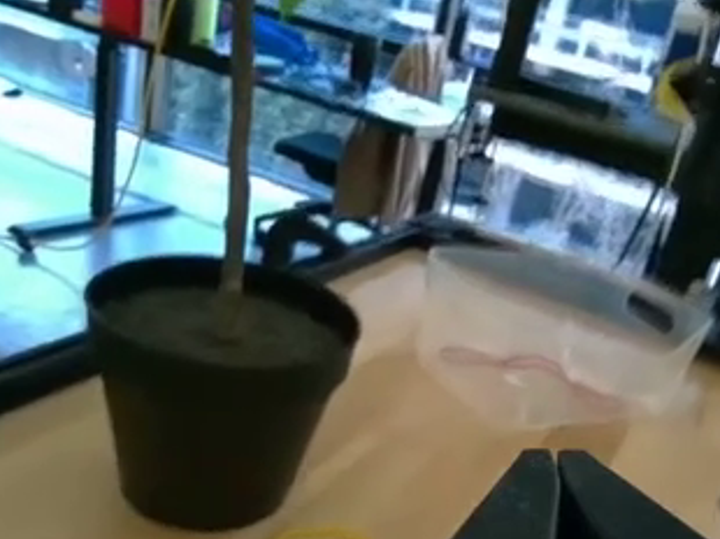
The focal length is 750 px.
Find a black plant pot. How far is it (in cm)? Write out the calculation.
Pixel: (214, 419)
Edges: (105, 392), (330, 392)
Size in the image = 330 - 105 = 225 px
Physical size: about 9.4 cm
Depth = focal length * physical size / size in the image = 750 * 9.4 / 225 = 31.3 cm
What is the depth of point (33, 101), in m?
4.18
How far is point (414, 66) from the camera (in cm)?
279.7
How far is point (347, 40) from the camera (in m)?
2.92
